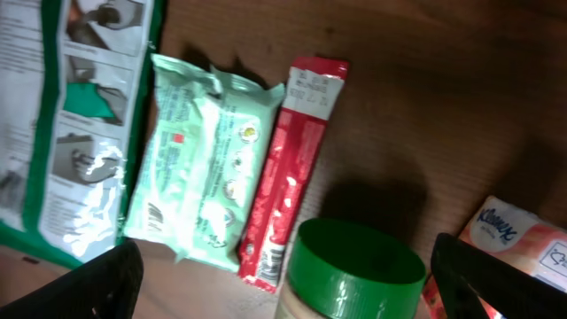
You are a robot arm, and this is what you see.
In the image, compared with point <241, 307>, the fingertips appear higher.
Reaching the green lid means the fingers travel 3.2 cm to the right, 2.2 cm down and 1.7 cm forward.
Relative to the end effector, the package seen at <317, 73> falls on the right.
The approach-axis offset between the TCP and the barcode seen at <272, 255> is 7.1 cm.
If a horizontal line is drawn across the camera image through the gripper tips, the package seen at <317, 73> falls above it.
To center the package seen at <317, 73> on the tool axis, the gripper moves 2.1 cm to the right and 4.6 cm up.
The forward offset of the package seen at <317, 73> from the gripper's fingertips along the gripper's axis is 10.0 cm.
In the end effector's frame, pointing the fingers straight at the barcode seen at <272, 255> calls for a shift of 0.6 cm to the left and 6.3 cm down.
